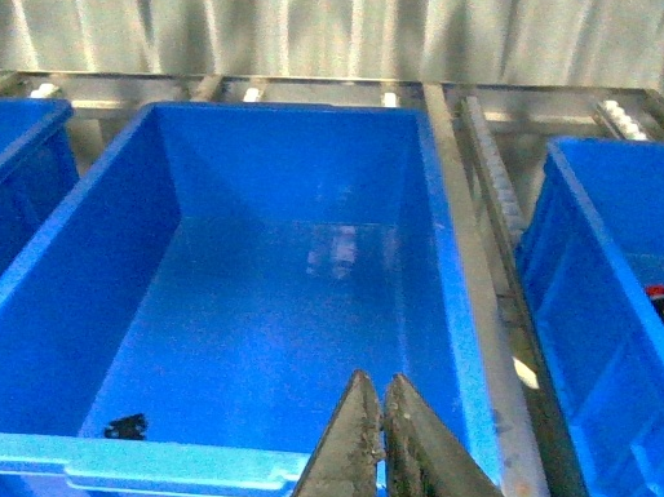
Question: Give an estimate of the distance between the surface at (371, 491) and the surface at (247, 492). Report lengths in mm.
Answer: About 211 millimeters

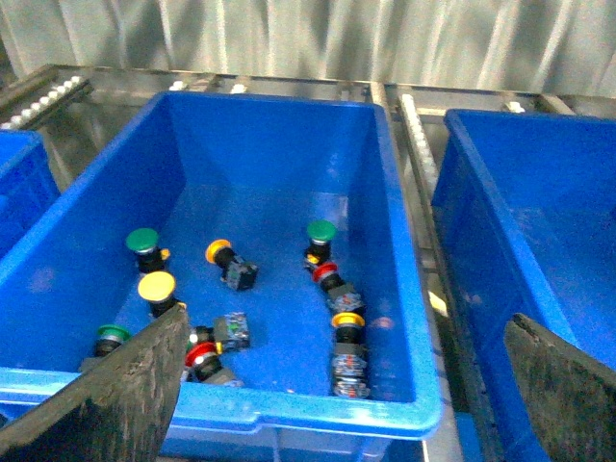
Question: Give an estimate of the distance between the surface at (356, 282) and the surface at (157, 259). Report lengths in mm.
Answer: About 271 millimeters

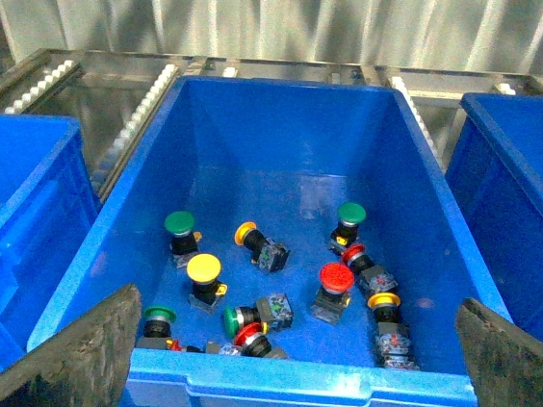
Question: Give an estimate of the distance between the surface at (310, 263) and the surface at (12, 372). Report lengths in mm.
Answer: About 502 millimeters

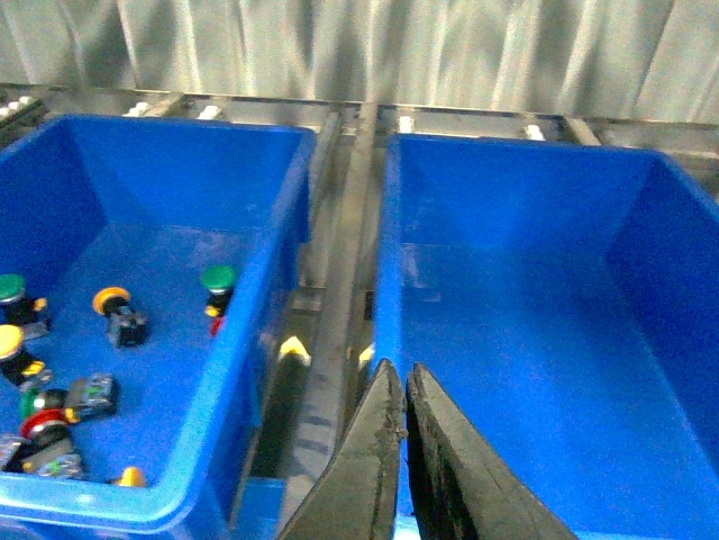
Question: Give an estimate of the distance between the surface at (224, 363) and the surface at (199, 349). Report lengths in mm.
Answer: About 231 millimeters

